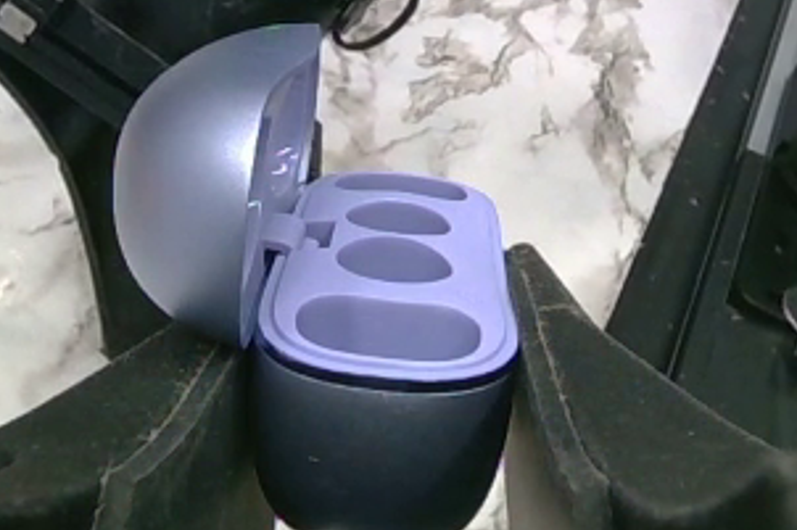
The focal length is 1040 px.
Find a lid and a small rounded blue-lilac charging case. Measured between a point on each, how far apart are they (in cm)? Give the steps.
Lid: pixel (212, 148), depth ≈ 9.4 cm
Small rounded blue-lilac charging case: pixel (360, 286), depth ≈ 10.9 cm
Gap in the image plane ≈ 1.9 cm
Depth gap = 10.9 - 9.4 = 1.5 cm
Straight-line distance = √(gap in the image plane² + depth gap²) = √(1.9² + 1.5²) = 2.4 cm
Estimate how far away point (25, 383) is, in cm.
32.1
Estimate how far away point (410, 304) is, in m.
0.107
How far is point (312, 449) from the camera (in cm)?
9.7
